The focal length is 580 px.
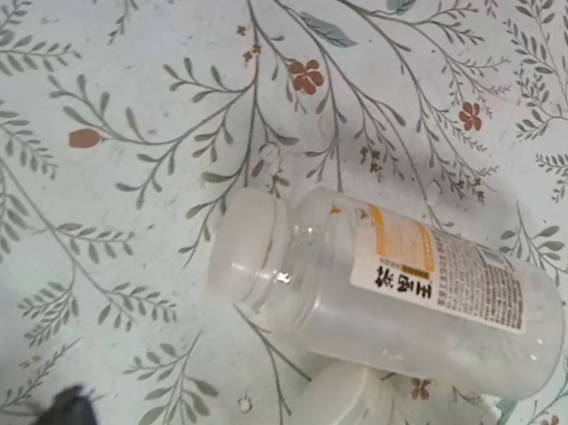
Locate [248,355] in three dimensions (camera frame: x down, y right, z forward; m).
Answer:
(0.055, -0.013, 0.269)

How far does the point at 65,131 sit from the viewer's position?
237 millimetres

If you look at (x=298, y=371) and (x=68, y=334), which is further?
(x=298, y=371)

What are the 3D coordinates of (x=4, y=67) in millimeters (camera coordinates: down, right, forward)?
(-53, -103, 229)

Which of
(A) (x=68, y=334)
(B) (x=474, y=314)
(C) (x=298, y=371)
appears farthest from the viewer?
(C) (x=298, y=371)

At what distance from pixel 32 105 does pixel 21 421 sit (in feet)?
0.363

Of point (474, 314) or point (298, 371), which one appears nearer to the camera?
point (474, 314)

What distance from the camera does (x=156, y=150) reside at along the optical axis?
0.810 feet

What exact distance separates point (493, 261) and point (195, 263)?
0.415 ft

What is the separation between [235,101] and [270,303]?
0.082 meters

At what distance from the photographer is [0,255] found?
0.239 meters

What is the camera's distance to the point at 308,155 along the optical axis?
0.264 meters

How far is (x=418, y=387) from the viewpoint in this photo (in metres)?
0.295

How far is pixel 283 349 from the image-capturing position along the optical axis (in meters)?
0.273

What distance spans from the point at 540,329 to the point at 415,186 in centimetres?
8.3

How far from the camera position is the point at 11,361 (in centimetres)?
24.6

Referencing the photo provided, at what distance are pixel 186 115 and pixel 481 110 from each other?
14.7 cm

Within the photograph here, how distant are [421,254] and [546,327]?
0.065m

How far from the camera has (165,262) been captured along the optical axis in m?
0.255

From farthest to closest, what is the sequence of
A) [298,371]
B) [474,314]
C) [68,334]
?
[298,371], [68,334], [474,314]

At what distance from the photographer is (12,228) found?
0.238 meters

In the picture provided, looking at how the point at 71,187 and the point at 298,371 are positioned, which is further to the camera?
the point at 298,371

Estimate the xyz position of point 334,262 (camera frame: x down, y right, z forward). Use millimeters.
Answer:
(16, 19, 214)
